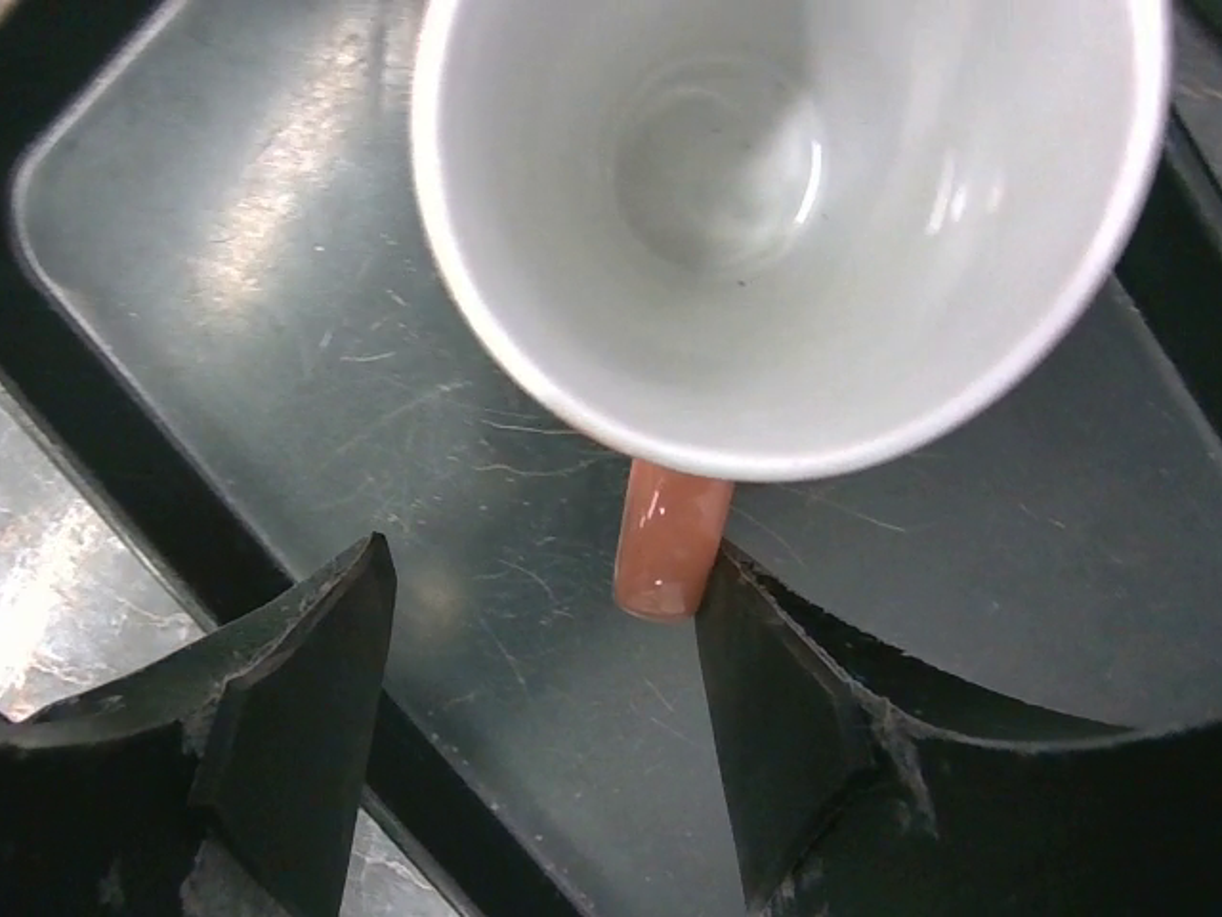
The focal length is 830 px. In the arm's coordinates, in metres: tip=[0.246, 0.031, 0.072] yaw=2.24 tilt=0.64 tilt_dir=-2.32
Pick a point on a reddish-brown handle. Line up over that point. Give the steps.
Reddish-brown handle: pixel (674, 516)
Going straight down, the gripper lands at: (572, 461)
Error right in the picture: about 0.022 m
Error up in the picture: about 0.010 m (as if seen from straight overhead; perspective puts the point's pixel below the landing spot)
Picture right, in the arm's axes = (cos(yaw), sin(yaw)) = (cos(2.24), sin(2.24)) = (-0.620, 0.784)
Picture up, in the arm's axes = (-sin(yaw), cos(yaw)) = (-0.784, -0.620)
Move = error right * picture right + error up * picture up = 0.022 * (-0.620, 0.784) + 0.010 * (-0.784, -0.620) = (-0.021, 0.011) m
New position = tip + move = (0.246, 0.031) + (-0.021, 0.011) = (0.225, 0.042) m
Length of the move = sqrt((-0.021)^2 + 0.011^2) = 0.024 m
Lined up to begin with (within 0.02 m)? 0.024 >= 0.02, so no
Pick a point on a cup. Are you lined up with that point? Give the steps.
Cup: pixel (781, 201)
Going straight down, the gripper lands at: (572, 461)
Error right in the picture: about 0.043 m
Error up in the picture: about 0.063 m
Picture right, in the arm's axes = (cos(yaw), sin(yaw)) = (cos(2.24), sin(2.24)) = (-0.620, 0.784)
Picture up, in the arm's axes = (-sin(yaw), cos(yaw)) = (-0.784, -0.620)
Move = error right * picture right + error up * picture up = 0.043 * (-0.620, 0.784) + 0.063 * (-0.784, -0.620) = (-0.076, -0.005) m
New position = tip + move = (0.246, 0.031) + (-0.076, -0.005) = (0.170, 0.026) m
Length of the move = sqrt((-0.076)^2 + (-0.005)^2) = 0.076 m
Lined up (within 0.02 m)? 0.076 >= 0.02, so no
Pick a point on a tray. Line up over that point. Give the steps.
Tray: pixel (163, 253)
Going straight down, the gripper lands at: (572, 461)
Error right in the picture: about -0.106 m
Error up in the picture: about 0.052 m
Picture right, in the arm's axes = (cos(yaw), sin(yaw)) = (cos(2.24), sin(2.24)) = (-0.620, 0.784)
Picture up, in the arm's axes = (-sin(yaw), cos(yaw)) = (-0.784, -0.620)
Move = error right * picture right + error up * picture up = -0.106 * (-0.620, 0.784) + 0.052 * (-0.784, -0.620) = (0.025, -0.115) m
New position = tip + move = (0.246, 0.031) + (0.025, -0.115) = (0.271, -0.084) m
Length of the move = sqrt(0.025^2 + (-0.115)^2) = 0.118 m
Lined up to begin with (within 0.02 m)? 0.118 >= 0.02, so no
